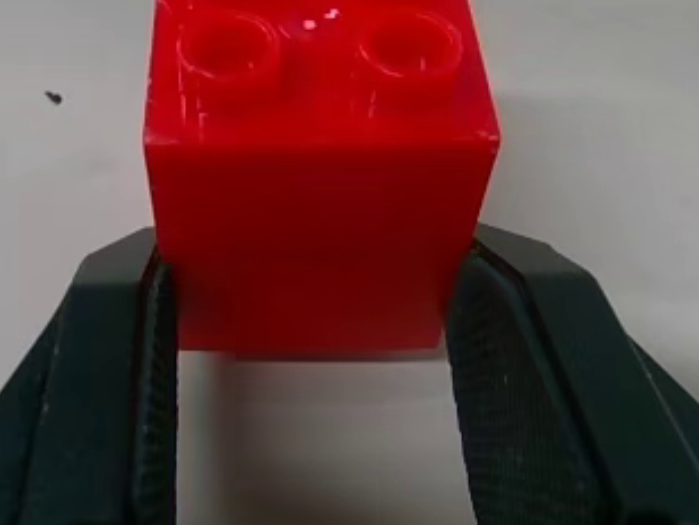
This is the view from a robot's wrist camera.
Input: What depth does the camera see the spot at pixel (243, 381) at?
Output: 10.4 cm
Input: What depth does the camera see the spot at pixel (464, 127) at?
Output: 7.7 cm
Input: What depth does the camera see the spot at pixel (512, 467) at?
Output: 7.8 cm
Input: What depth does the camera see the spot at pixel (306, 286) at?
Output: 9.0 cm
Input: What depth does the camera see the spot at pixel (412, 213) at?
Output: 8.3 cm
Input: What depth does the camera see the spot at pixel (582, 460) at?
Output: 6.7 cm
